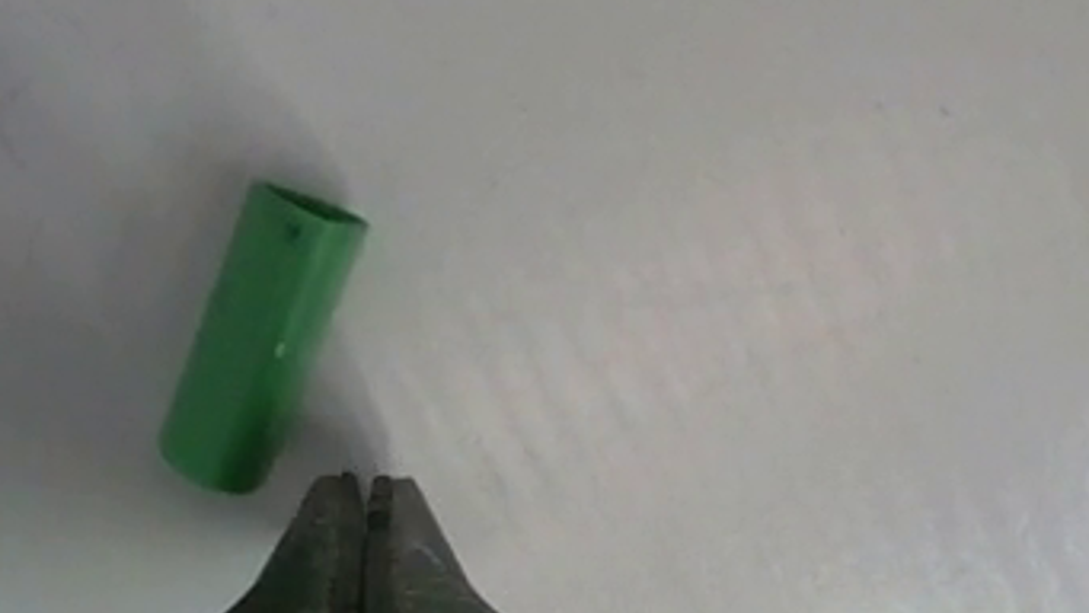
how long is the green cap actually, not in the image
32 millimeters
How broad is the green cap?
12 millimeters
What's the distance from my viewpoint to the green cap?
136 millimeters
